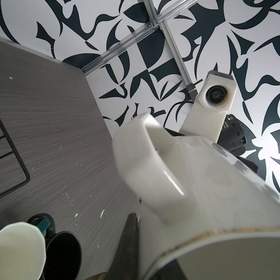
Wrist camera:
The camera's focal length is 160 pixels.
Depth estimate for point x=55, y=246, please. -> 30.9cm
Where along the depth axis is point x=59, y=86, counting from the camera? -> 59.9cm
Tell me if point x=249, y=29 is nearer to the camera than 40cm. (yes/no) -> No
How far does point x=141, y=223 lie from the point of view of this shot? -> 8.0cm
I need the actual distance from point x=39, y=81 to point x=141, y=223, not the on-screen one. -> 58.8cm
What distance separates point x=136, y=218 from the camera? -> 9.0cm
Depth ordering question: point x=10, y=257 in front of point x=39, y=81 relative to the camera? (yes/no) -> Yes
